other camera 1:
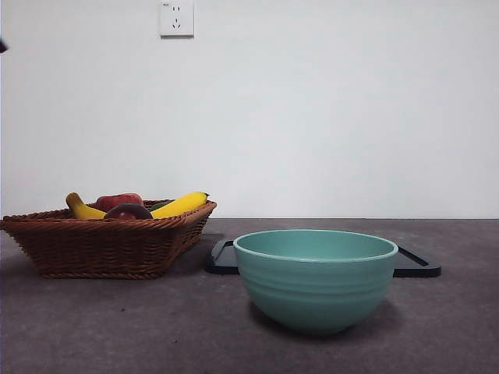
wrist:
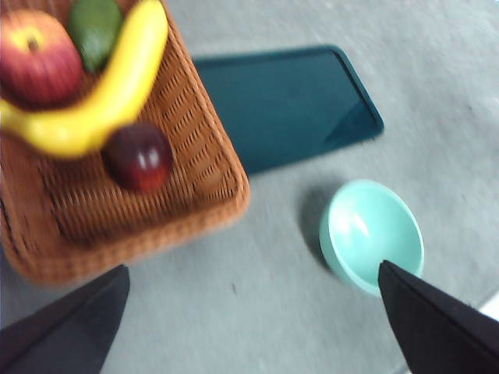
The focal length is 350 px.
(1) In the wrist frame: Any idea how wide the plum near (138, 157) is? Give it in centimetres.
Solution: The physical width of the plum near (138, 157) comes out to 5.8 cm.
